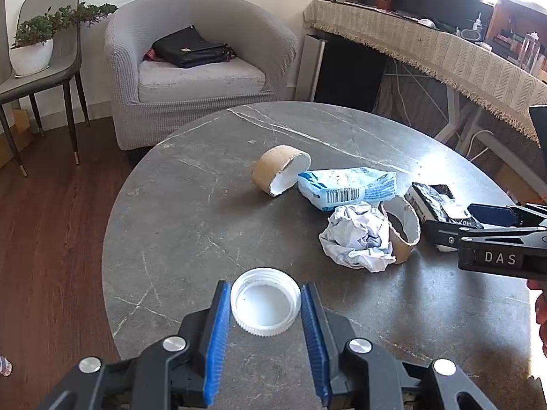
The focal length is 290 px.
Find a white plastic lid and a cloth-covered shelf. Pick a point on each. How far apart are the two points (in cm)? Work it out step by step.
White plastic lid: pixel (266, 310), depth: about 12.1 cm
Cloth-covered shelf: pixel (479, 57), depth: about 61.2 cm
Offset in the image plane: about 86.7 cm
Depth offset = 61.2 - 12.1 = 49.1 cm
Straight-line distance = sqrt(offset in the image plane^2 + depth offset^2) = sqrt(86.7^2 + 49.1^2) = 99.6 cm
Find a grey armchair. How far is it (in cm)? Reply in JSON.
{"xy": [193, 67], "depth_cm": 100.9}
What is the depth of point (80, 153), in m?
1.136
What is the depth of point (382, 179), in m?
0.217
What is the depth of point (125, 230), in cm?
19.6
